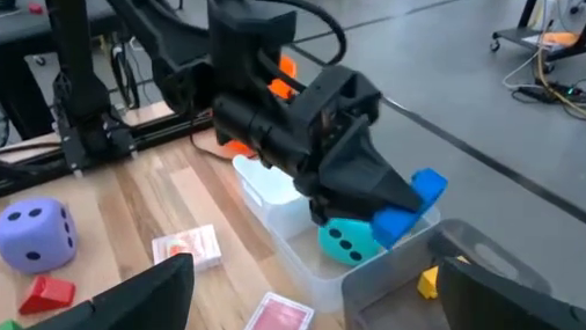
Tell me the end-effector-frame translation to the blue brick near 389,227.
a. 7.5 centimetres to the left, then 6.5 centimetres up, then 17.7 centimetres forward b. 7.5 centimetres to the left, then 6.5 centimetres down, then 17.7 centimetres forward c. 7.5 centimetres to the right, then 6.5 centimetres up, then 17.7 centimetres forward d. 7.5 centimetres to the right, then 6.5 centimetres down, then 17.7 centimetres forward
d
